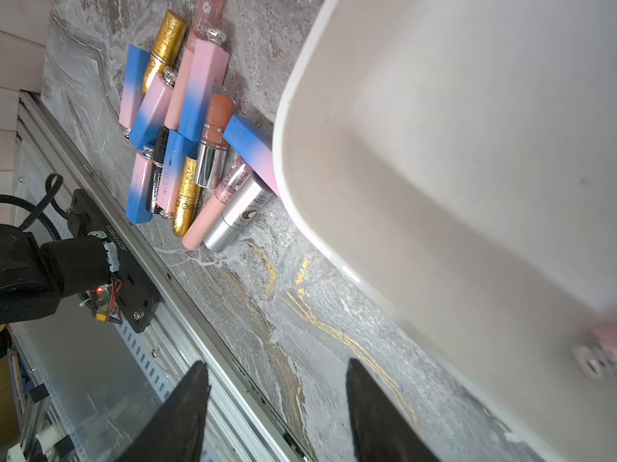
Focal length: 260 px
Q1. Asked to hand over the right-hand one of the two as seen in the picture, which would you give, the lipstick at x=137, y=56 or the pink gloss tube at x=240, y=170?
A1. The pink gloss tube

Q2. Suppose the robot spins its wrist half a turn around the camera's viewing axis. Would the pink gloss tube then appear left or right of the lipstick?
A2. Left

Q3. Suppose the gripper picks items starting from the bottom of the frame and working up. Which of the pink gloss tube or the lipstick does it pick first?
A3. The pink gloss tube

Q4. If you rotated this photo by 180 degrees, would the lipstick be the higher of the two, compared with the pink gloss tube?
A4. No

